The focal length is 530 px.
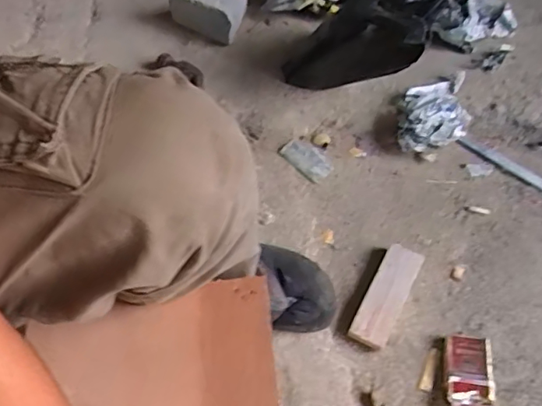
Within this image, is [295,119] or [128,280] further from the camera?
[295,119]

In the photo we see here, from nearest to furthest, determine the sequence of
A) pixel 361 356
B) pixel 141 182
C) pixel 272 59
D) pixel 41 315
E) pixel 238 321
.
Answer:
pixel 141 182, pixel 41 315, pixel 238 321, pixel 361 356, pixel 272 59

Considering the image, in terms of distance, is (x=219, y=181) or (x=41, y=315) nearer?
(x=219, y=181)

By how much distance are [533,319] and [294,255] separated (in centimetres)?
33.8

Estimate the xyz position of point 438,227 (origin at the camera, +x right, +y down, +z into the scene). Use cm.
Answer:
(25.5, 3.7, 81.5)

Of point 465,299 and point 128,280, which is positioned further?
point 465,299

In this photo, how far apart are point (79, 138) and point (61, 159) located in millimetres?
14

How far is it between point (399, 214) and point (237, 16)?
1.485 ft

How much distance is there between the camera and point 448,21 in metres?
0.968

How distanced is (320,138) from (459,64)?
30.9cm

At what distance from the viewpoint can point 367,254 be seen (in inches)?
31.04

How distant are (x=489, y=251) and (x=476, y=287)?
2.61 inches

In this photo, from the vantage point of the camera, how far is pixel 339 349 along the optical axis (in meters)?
0.710

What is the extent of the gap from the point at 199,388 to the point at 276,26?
0.742m

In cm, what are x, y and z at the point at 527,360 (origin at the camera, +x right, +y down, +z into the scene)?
(33.7, 20.7, 70.1)

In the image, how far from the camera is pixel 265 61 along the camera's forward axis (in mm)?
969

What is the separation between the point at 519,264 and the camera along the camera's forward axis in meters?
0.781

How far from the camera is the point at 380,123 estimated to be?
89.9 centimetres

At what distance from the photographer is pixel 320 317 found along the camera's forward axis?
2.287 ft

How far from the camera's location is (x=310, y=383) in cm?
67.7

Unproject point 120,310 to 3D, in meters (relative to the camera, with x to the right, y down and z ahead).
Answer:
(-0.140, 0.100, 0.495)

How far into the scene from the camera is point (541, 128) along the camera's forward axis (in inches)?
36.77

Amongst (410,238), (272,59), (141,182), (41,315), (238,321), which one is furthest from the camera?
(272,59)
